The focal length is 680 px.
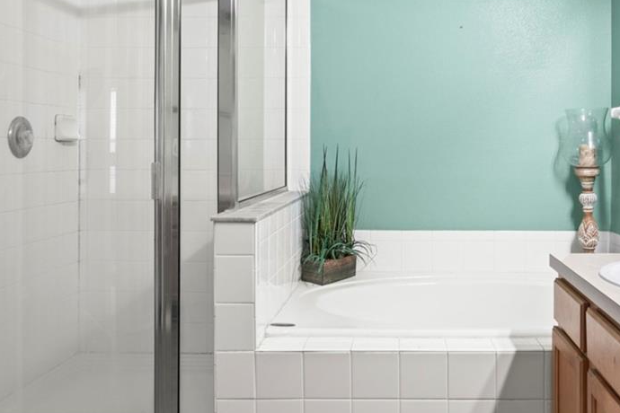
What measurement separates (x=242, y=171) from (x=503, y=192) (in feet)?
4.07

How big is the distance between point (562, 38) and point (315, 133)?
118 centimetres

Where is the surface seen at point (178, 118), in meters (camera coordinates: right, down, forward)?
(-0.42, -0.30, 2.28)

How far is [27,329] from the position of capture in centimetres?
246

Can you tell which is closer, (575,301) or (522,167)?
(575,301)

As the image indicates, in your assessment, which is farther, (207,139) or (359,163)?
(359,163)

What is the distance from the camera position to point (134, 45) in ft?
7.58

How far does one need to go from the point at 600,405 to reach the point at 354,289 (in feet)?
4.50

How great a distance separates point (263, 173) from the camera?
8.91 ft

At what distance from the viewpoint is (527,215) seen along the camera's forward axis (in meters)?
2.97

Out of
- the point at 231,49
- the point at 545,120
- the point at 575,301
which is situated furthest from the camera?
the point at 545,120

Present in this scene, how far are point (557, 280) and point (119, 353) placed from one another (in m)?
1.44

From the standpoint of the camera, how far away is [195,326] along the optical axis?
90.6 inches

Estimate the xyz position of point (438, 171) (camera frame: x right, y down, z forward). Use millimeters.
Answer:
(586, -163, 3006)

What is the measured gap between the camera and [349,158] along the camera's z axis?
3.05 meters

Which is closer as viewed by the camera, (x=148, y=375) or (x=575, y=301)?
(x=575, y=301)

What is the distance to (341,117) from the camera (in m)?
3.04

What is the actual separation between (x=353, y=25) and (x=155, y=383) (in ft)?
5.46

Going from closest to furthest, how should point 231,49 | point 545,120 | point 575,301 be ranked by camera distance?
point 575,301, point 231,49, point 545,120

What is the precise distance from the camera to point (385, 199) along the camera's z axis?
3.05 metres

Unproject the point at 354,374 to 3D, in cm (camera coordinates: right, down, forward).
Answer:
(14, 48, 201)

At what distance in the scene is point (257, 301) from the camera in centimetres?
207

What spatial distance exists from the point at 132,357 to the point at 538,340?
1308mm
